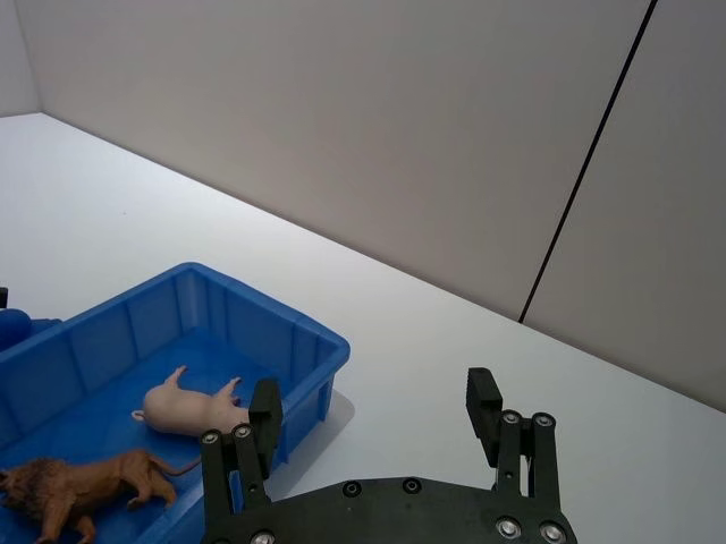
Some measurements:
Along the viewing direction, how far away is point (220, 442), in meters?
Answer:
0.143 meters
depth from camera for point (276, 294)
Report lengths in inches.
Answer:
19.7 inches
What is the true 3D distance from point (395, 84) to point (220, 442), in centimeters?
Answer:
43.1 centimeters
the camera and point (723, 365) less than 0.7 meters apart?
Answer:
Yes
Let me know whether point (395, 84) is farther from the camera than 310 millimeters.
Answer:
Yes
